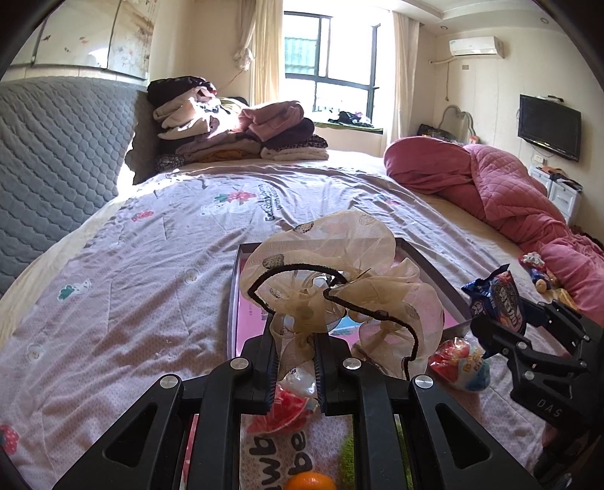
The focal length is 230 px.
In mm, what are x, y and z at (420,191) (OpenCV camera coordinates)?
(484, -268, 809)

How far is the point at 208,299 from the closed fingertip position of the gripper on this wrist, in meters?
0.204

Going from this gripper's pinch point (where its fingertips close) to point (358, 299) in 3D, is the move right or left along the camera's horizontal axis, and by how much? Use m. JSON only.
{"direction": "right", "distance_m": 0.027}

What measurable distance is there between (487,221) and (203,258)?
2.894 ft

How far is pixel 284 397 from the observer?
146mm

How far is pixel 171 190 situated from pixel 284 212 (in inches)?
16.45

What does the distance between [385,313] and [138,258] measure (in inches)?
16.64

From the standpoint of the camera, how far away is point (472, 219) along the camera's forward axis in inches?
25.50

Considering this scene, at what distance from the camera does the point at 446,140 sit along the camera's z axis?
2.334m

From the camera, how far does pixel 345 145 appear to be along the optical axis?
2.695 m

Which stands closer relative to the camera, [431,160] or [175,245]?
[175,245]

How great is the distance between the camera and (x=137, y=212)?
1.704 ft

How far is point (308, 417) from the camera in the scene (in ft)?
0.483

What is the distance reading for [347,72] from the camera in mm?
2648

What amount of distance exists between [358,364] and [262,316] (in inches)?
8.46

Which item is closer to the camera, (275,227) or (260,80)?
(275,227)

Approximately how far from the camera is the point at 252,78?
6.434ft

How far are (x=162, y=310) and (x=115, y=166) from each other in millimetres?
858

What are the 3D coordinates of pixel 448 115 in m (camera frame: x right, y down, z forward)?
(2.149, -2.064, 2.353)

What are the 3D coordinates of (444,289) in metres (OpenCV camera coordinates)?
(0.220, 0.047, 0.299)

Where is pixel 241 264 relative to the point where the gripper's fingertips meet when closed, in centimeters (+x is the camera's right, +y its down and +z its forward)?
(-9.1, -2.6, 23.6)

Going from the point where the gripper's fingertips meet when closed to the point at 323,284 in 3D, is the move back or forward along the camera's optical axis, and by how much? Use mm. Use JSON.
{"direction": "back", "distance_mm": 27}

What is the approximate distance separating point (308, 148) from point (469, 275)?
42.64 inches

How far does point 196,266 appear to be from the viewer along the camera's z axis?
0.346m

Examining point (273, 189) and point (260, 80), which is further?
point (260, 80)

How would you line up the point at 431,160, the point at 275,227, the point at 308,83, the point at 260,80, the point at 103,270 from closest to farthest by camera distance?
the point at 103,270
the point at 275,227
the point at 431,160
the point at 260,80
the point at 308,83

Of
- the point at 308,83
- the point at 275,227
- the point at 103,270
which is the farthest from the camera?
the point at 308,83
